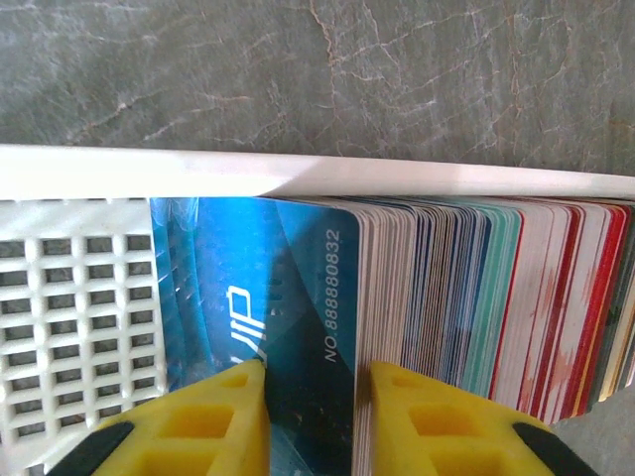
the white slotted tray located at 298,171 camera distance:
3.3 inches.
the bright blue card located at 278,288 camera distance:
3.3 inches.
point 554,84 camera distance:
7.0 inches.
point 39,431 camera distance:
4.2 inches.
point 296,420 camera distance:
3.5 inches.
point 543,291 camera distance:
4.7 inches.
